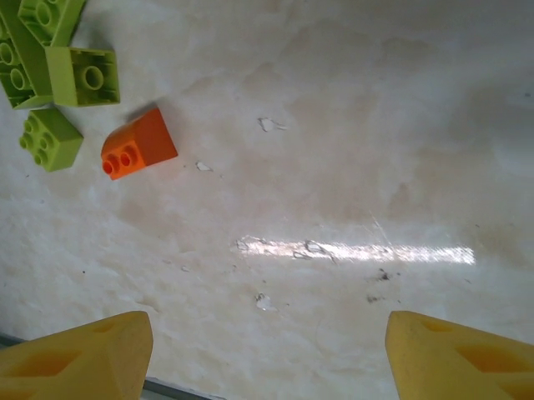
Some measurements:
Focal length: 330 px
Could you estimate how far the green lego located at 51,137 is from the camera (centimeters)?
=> 22.2 cm
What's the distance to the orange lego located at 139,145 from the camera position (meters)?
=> 0.182 m
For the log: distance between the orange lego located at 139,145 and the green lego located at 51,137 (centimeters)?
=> 8.8 cm
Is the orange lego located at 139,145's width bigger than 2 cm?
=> yes
